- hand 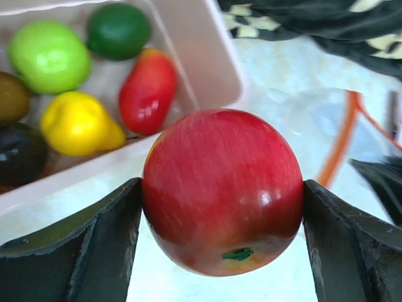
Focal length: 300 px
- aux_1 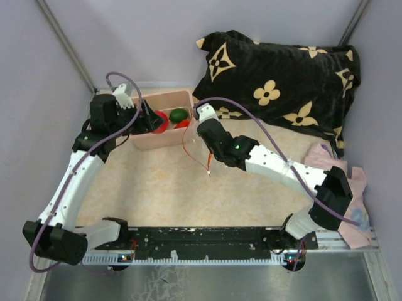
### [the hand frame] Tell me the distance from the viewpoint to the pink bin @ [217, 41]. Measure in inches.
The pink bin @ [217, 41] sits about 12.7 in away.

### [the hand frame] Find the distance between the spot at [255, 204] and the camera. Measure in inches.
It's 4.3 in away.

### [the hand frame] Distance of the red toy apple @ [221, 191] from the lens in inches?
Close to 4.3 in.

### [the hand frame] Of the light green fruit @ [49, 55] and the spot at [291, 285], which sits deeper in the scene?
The spot at [291, 285] sits farther back.

